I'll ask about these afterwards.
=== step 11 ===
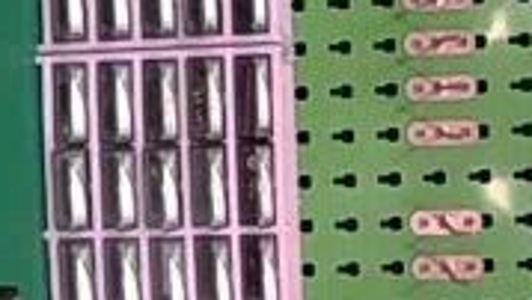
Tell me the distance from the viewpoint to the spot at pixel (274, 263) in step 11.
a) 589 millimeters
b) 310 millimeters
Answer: a) 589 millimeters
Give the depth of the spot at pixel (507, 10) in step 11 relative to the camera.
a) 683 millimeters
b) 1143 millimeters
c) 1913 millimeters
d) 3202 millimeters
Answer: a) 683 millimeters
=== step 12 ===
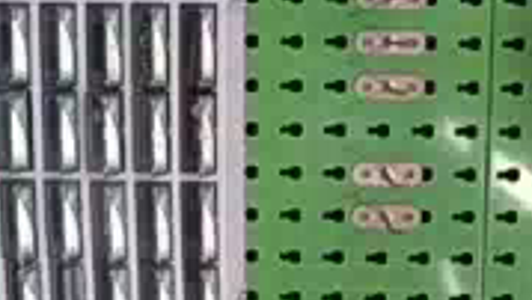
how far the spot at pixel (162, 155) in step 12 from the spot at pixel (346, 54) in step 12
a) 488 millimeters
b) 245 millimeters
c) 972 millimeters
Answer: b) 245 millimeters
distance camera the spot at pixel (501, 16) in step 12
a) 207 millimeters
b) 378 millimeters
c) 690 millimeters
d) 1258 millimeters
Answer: c) 690 millimeters
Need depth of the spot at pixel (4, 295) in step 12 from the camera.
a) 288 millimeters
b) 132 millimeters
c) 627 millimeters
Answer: c) 627 millimeters
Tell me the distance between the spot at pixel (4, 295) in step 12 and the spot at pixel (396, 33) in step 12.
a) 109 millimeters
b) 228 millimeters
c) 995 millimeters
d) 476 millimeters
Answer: d) 476 millimeters
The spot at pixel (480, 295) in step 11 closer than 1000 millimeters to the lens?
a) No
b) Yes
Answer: b) Yes
